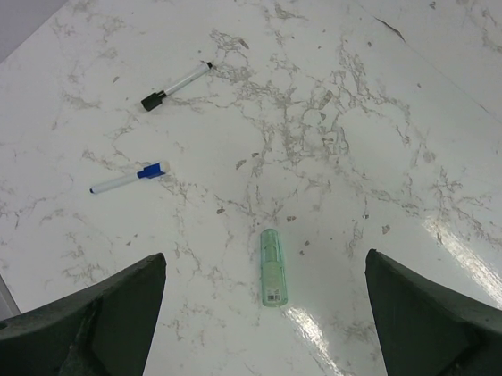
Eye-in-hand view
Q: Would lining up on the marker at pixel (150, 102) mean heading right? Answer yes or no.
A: no
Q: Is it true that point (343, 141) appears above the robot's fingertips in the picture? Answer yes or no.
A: Yes.
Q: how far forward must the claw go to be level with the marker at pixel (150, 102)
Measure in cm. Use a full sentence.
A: The forward offset of the marker at pixel (150, 102) from the gripper's fingertips along the tool axis is 32.2 centimetres.
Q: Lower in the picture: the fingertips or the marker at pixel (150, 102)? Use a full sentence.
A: In the picture, the fingertips appear lower than the marker at pixel (150, 102).
